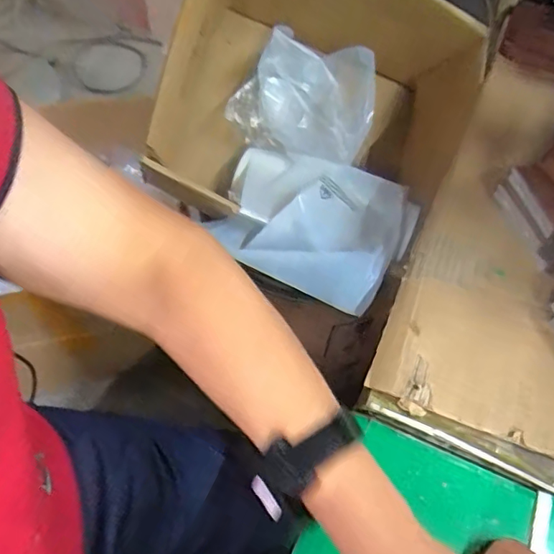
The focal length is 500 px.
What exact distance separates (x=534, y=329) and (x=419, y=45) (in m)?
0.457

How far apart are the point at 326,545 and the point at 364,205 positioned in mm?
439

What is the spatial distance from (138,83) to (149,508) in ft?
5.085

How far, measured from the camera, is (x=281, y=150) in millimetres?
719

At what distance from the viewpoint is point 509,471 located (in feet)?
1.267

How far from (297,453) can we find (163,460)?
24.1cm

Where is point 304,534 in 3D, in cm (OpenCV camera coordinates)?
(1.9, 18.1, 34.9)

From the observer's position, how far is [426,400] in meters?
0.410

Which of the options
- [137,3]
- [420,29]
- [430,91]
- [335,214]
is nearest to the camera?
[335,214]

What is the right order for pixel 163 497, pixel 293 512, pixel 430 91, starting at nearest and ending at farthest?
pixel 293 512, pixel 163 497, pixel 430 91

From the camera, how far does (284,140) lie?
2.343 feet

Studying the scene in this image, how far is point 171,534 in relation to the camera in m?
0.463

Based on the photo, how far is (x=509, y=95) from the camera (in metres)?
0.665

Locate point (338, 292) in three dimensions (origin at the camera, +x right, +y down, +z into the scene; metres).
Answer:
(0.065, 0.016, 0.527)

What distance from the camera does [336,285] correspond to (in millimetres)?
530

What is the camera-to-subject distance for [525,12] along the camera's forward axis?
663mm

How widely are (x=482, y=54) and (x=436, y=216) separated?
0.276 metres

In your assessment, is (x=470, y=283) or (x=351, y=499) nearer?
(x=351, y=499)

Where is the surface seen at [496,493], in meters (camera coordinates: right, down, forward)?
(0.167, 0.164, 0.377)

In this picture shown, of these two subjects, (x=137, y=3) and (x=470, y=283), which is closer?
(x=470, y=283)

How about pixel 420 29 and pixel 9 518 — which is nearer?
pixel 9 518

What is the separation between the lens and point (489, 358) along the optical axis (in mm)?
433

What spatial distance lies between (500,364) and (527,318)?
0.190 ft
